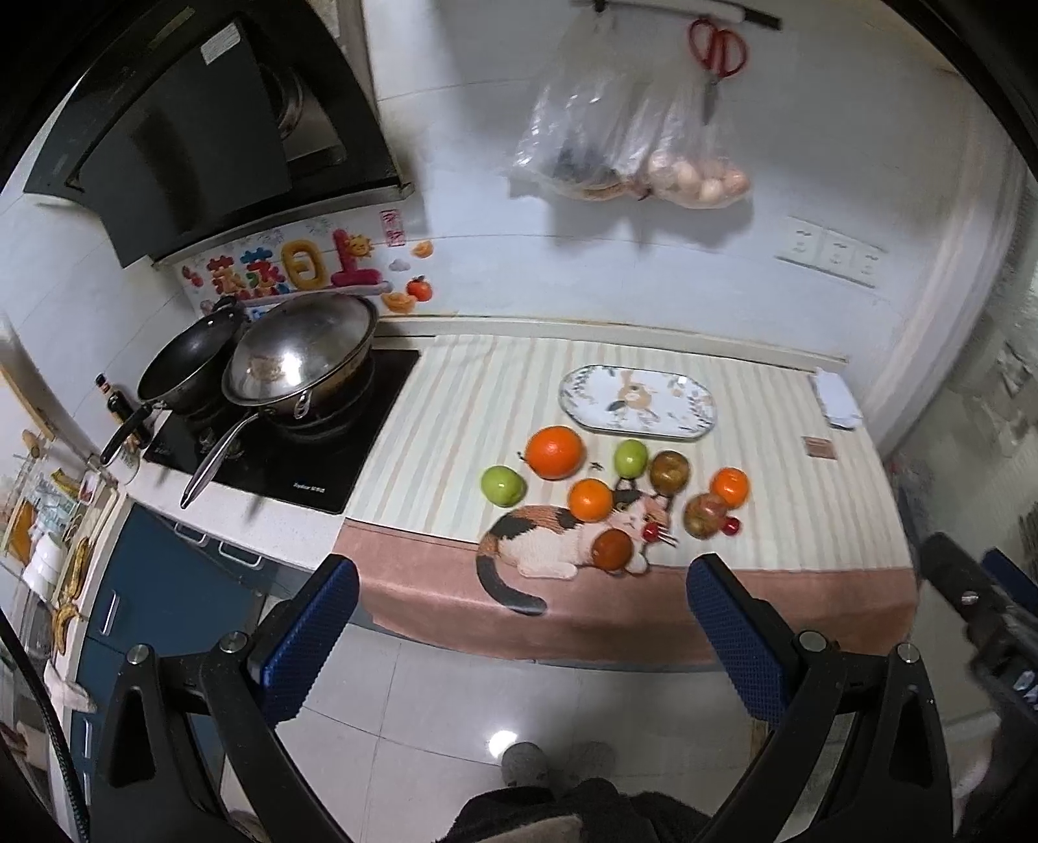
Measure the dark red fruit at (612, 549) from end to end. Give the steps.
Actual size: about 5.6 cm
Edges: (604, 570), (620, 529)
Size in pixels = sqrt((620 - 604)^2 + (570 - 529)^2) = 44 px
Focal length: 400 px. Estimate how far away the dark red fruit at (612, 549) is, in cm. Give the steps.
Depth = focal length * actual size / size in pixels = 400 * 5.6 / 44 = 50.9 cm
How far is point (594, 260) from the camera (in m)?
0.666
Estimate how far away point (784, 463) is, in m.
0.577
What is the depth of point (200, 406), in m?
0.663
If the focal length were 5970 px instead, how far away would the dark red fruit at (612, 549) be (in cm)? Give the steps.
Depth = focal length * actual size / size in pixels = 5970 * 5.6 / 44 = 759.8 cm
